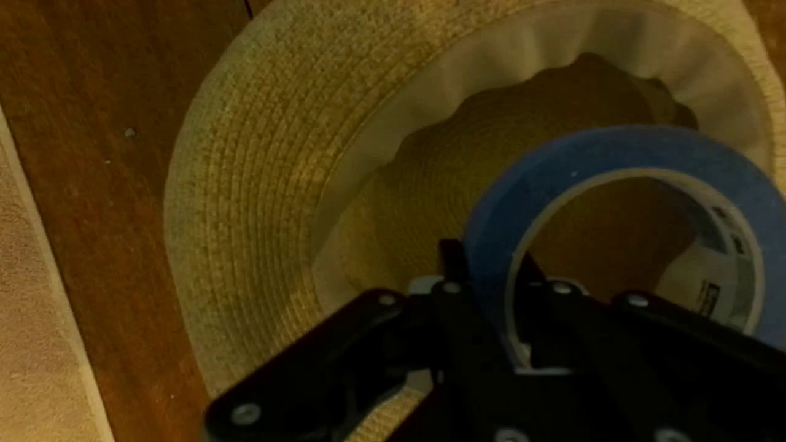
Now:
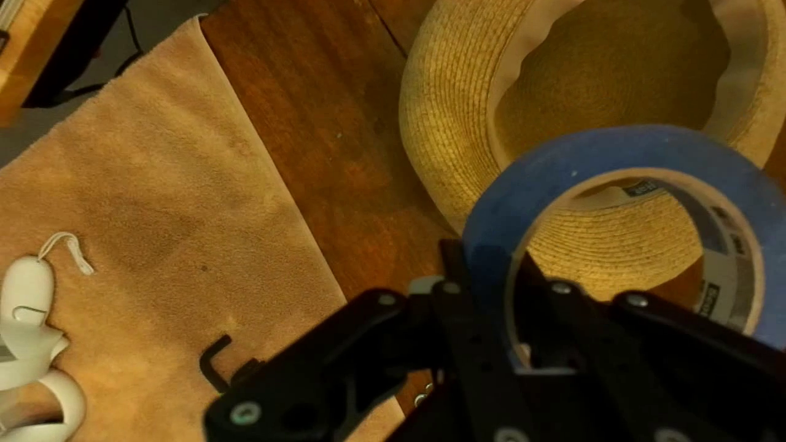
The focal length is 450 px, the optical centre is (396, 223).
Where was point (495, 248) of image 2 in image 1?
moved
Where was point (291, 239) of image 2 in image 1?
[20, 259]
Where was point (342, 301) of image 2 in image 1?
[85, 364]
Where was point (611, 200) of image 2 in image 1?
hidden
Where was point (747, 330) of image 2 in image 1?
moved
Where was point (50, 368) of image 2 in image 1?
out of view
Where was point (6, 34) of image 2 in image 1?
out of view
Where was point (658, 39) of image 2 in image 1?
hidden
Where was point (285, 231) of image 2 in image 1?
[13, 245]
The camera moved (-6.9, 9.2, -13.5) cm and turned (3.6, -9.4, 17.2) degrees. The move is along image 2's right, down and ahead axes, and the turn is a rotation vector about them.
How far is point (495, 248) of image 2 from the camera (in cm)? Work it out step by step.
Match in image 1: it moved, so can't triangulate
Depth ≈ 14.6 cm
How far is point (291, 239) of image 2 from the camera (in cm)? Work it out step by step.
Match in image 1: (20, 259)
Lens distortion: small
Without the rotation = (20, 259) rotated by (-3.6, 9.4, -17.2) degrees = (154, 371)
Disparity in x = 154 - 291 = -137 px
Pixels from centre = 154 - 396 = -242 px
Depth = (focal length * move right - pixels from centre * move ahead) / disparity = (450 * (-6.9) - (-242) * (-13.5)) / (-137) = (-3105 - 3267) / (-137) = -6372 / (-137) = 46.5 cm
